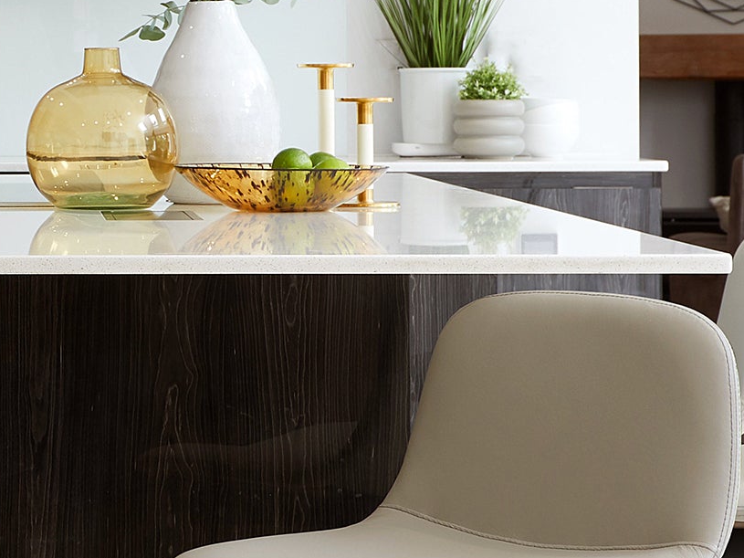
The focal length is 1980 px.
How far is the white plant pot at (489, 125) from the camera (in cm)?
528.5
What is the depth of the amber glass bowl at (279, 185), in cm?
271.9
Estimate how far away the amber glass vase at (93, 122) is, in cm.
273.2
